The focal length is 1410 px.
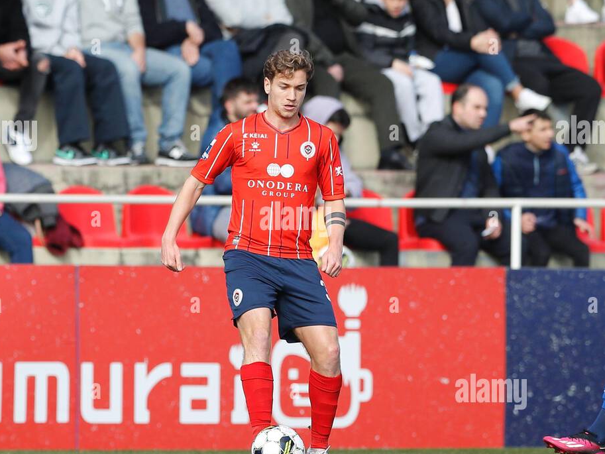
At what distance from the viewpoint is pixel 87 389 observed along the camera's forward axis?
30.6 feet

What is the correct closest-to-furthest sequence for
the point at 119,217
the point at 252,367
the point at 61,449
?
the point at 252,367 < the point at 61,449 < the point at 119,217

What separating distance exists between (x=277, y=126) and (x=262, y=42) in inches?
209

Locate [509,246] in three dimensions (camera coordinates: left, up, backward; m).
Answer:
(-1.60, -0.15, -10.94)

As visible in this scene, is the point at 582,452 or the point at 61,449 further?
the point at 61,449

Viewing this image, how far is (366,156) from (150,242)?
232cm

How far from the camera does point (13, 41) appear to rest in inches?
452

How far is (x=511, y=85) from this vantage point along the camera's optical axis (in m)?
12.7

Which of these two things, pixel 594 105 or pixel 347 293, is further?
pixel 594 105

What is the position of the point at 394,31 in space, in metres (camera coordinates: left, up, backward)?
(-0.82, 1.74, -12.66)

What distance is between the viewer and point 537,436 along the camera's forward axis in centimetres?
967

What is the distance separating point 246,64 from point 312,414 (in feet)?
18.5

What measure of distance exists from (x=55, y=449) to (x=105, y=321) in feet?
2.93

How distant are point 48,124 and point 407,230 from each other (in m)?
3.16

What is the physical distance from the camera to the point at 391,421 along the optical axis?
9561 millimetres

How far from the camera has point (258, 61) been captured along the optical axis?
11.9m

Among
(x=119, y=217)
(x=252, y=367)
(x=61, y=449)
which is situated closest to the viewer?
(x=252, y=367)

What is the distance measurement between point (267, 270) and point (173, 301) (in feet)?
9.44

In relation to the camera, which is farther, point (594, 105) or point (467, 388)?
point (594, 105)

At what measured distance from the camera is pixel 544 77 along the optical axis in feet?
42.3

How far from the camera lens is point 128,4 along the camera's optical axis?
12049mm

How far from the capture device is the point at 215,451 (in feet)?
30.7

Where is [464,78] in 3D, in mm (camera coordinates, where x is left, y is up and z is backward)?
(-1454, 1335, -12758)
